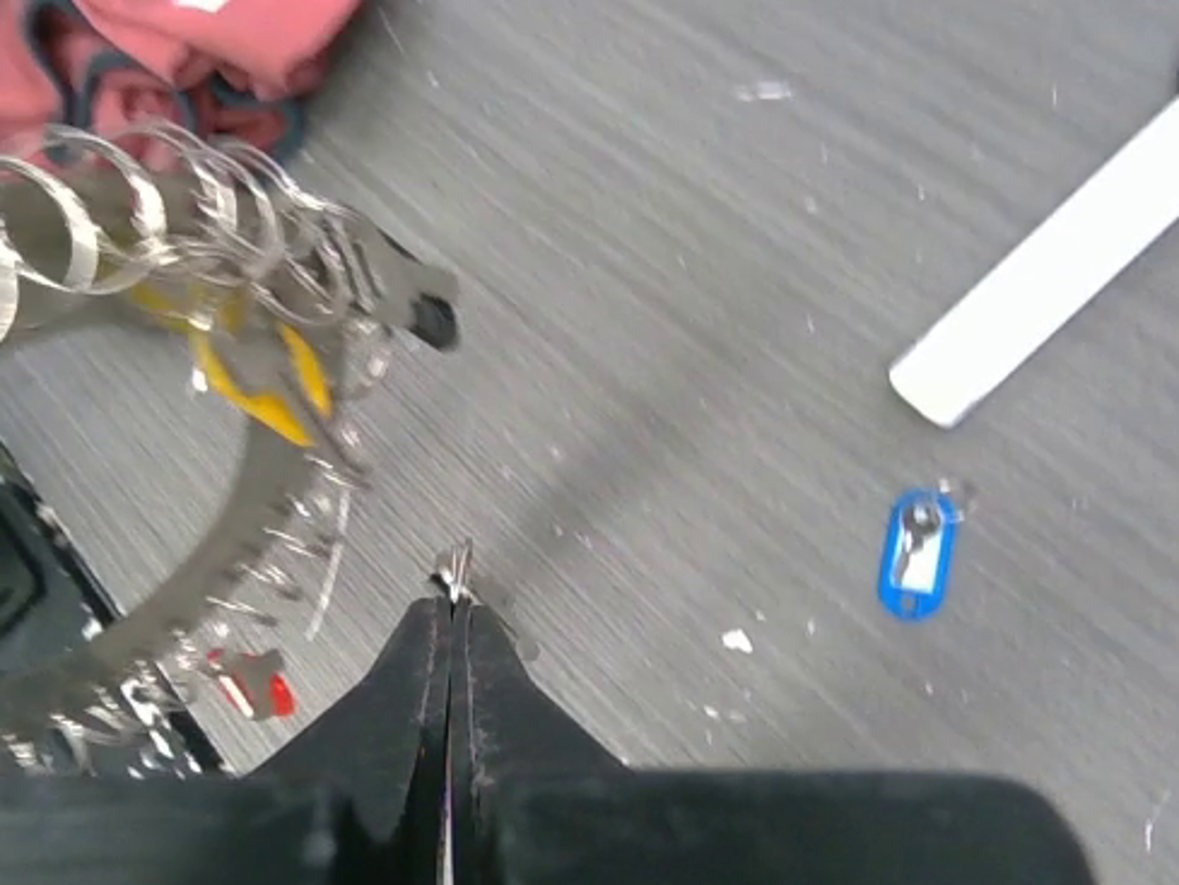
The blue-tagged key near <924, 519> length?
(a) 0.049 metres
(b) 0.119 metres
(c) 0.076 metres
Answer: (a)
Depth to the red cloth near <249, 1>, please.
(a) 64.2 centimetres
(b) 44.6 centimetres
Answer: (b)
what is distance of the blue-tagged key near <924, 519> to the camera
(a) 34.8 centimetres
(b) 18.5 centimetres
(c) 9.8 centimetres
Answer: (a)
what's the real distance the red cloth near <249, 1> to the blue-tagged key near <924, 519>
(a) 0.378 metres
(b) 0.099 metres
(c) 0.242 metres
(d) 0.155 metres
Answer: (a)
